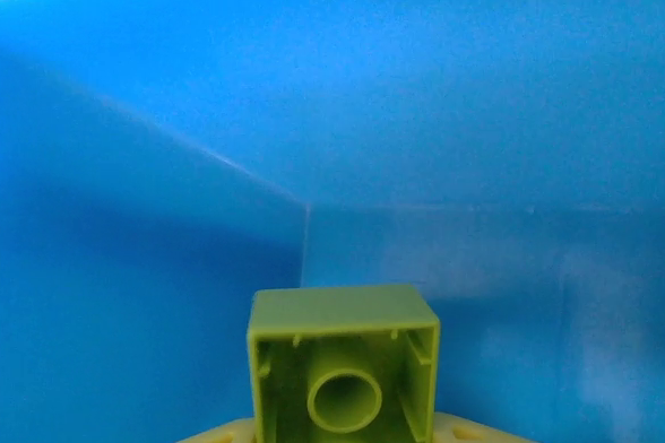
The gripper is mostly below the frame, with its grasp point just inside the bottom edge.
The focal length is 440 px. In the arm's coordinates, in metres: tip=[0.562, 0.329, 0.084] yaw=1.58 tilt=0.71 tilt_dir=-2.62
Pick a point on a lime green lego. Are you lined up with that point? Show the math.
Lime green lego: pixel (344, 356)
Spot straight below the gripper: (342, 436)
Gap right in the image ≈ 0.007 m
Gap up in the image ≈ 0.018 m
Image right, in the arm's axes = (cos(yaw), sin(yaw)) = (cos(1.58), sin(1.58)) = (-0.009, 1.000)
Image up, in the arm's axes = (-sin(yaw), cos(yaw)) = (-1.000, -0.009)
Move = gap right × image right + gap up × image up = 0.007 × (-0.009, 1.000) + 0.018 × (-1.000, -0.009) = (-0.018, 0.007) m
New position = tip + move = (0.562, 0.329) + (-0.018, 0.007) = (0.544, 0.336) m
Length of the move = √((-0.018)² + 0.007²) = 0.019 m
Lined up (within 0.02 m)? 0.019 < 0.02, so yes
